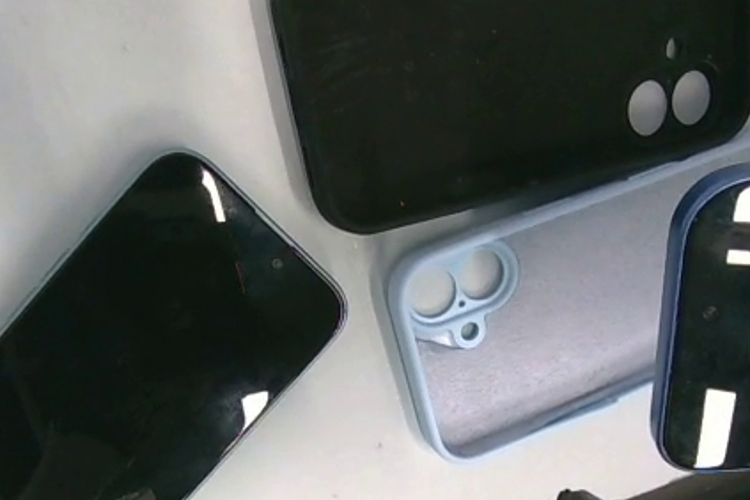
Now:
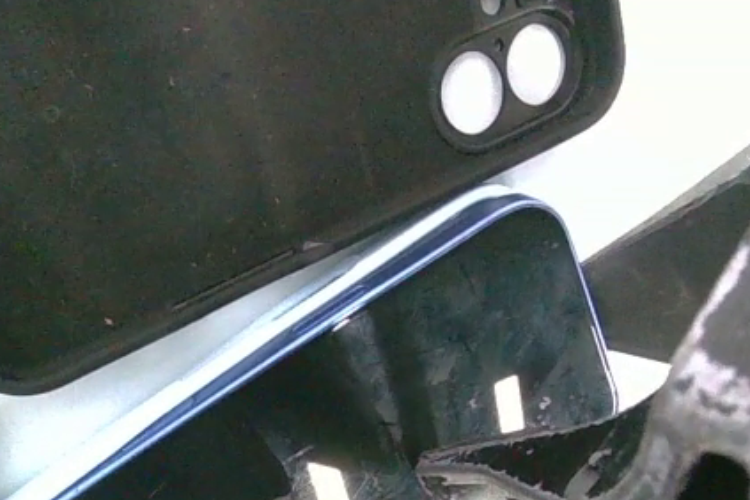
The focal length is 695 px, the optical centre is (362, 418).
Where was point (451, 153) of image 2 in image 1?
[629, 145]
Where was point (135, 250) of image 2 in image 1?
[430, 162]
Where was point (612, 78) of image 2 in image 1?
[742, 114]
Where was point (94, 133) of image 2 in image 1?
[428, 83]
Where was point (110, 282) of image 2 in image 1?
[411, 178]
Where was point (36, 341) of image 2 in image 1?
[360, 205]
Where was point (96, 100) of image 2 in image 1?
[435, 62]
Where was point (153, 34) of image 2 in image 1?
[476, 30]
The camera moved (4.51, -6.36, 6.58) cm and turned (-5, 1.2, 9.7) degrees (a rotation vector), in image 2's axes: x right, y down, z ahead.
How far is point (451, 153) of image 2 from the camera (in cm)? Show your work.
Match in image 1: (629, 145)
Lens distortion: small
Corrected for the turn = (629, 145) rotated by (5, -1.2, -9.7) degrees = (567, 33)
Disparity in y = 33 − 153 = -120 px
Pixels from centre = 33 − 418 = -385 px
Depth = (focal length × move down − pixels from centre × move ahead) / disparity = (695 × (-6.36) − (-385) × 6.58) / (-120) = (-4420.2 − (-2533.3)) / (-120) = -1886.9 / (-120) = 15.7 cm
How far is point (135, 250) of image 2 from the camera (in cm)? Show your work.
Match in image 1: (430, 162)
Lens distortion: small
Corrected for the turn = (430, 162) rotated by (5, -1.2, -9.7) degrees = (367, 84)
Disparity in x = 367 − 135 = 232 px
Pixels from centre = 367 − 362 = 5 px
Depth = (focal length × move right − pixels from centre × move ahead) / disparity = (695 × 4.51 − 5 × 6.58) / 232 = (3134.45 − 32.9) / 232 = 3101.55 / 232 = 13.4 cm
